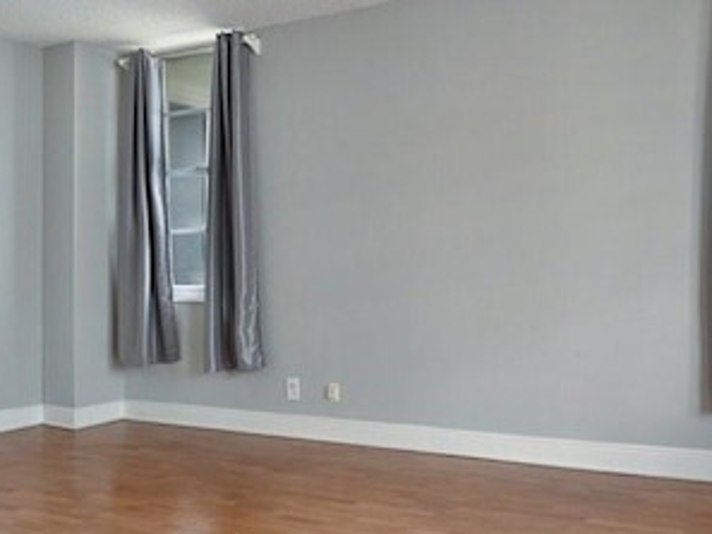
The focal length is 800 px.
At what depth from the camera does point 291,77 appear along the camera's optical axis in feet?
17.0

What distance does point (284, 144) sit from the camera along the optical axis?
518cm

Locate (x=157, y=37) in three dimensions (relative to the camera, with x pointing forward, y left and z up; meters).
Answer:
(5.57, 1.34, 1.57)

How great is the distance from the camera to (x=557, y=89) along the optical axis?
418 centimetres

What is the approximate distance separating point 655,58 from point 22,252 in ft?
14.1

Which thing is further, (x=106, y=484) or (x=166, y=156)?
(x=166, y=156)

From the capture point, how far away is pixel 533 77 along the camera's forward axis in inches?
167

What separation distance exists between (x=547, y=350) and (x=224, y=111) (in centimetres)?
260

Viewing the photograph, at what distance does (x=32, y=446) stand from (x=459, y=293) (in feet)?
9.11

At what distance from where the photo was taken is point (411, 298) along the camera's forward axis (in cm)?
467

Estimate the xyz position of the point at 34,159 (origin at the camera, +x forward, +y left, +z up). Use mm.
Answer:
(5757, 2234, 753)

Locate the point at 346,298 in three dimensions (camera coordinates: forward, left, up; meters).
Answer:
(4.92, 0.05, -0.19)

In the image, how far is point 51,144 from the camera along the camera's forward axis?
5.77m

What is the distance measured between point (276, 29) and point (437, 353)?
2351 mm

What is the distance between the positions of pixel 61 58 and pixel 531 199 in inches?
138

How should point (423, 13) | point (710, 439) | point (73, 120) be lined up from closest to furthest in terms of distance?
point (710, 439)
point (423, 13)
point (73, 120)

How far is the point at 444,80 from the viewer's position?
4.55m

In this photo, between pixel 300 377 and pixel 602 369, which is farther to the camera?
pixel 300 377

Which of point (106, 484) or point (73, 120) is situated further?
point (73, 120)

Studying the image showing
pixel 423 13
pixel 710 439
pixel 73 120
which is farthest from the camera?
pixel 73 120

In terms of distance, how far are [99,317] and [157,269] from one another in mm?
588

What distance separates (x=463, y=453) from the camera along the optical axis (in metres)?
4.44

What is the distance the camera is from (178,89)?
5.92m
